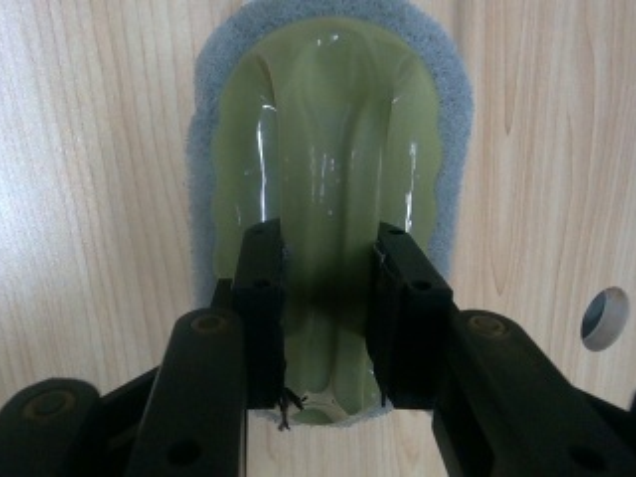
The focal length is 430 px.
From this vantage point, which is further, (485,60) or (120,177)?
(485,60)

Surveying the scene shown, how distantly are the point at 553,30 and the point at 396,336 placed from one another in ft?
0.806

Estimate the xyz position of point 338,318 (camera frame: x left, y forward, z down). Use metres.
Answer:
(-0.004, 0.095, 0.018)

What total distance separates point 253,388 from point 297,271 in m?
0.026

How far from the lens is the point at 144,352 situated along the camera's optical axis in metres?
0.192

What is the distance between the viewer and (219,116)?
9.2cm

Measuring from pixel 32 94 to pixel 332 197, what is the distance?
0.442ft

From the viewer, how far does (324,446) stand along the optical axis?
250mm

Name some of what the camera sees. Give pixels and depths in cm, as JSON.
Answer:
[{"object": "scrubbing sponge", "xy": [326, 120], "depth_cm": 8.6}, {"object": "desk", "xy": [8, 199], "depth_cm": 15.6}]

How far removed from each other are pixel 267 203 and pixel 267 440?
0.593ft

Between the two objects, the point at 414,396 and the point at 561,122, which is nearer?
the point at 414,396

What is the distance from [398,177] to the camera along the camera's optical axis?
96 mm

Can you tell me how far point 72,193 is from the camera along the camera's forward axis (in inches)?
6.51

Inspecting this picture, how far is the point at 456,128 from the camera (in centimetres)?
10.1

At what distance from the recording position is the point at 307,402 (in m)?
0.100

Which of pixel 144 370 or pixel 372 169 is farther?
pixel 144 370

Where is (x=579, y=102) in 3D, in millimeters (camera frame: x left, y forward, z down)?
(-155, 271, -81)

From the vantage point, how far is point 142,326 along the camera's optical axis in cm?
18.9
